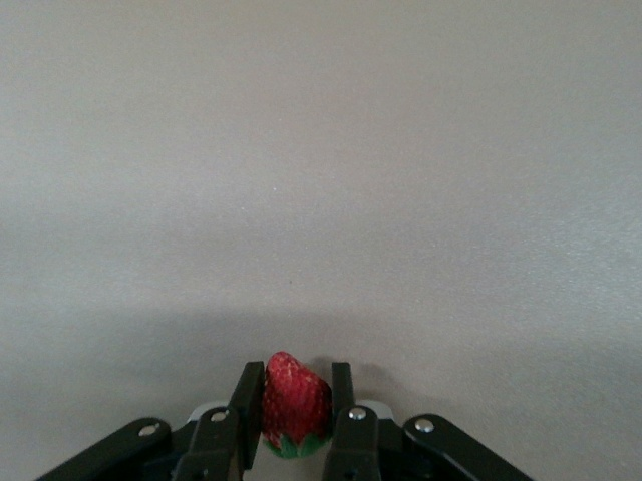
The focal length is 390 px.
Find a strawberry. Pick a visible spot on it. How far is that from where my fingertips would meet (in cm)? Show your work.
Where the fingertips would meet: pixel (297, 383), depth ≈ 16.4 cm
Strawberry: pixel (294, 403), depth ≈ 13.5 cm
Ahead = object depth − fingertip depth = 13.5 − 16.4 = -2.9 cm
Right of the fingertips ≈ 0.1 cm
Down from the fingertips ≈ -0.4 cm
Straight-line distance = √(ahead² + right² + down²) = √((-2.9)² + 0.1² + (-0.4)²) = 2.9 cm
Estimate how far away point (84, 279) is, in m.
0.220
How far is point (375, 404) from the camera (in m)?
0.139
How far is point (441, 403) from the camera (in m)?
0.164
